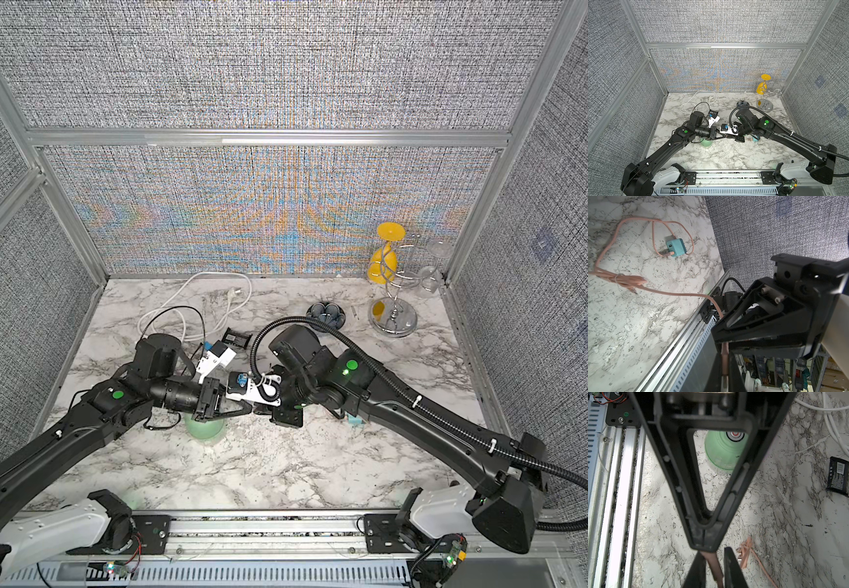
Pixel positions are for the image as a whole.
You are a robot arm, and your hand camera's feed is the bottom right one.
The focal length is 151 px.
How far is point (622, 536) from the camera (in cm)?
28.9
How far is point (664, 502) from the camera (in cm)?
31.2
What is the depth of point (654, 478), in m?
0.320
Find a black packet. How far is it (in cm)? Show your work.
Location: (839, 475)
Endpoints: (838, 493), (842, 459)
Size in the image = √((842 - 838)² + (493 - 459)²) = 34 px
Actual size ≈ 7.8 cm
Depth = focal length · actual size / size in the image = 151 · 7.8 / 34 = 34.6 cm
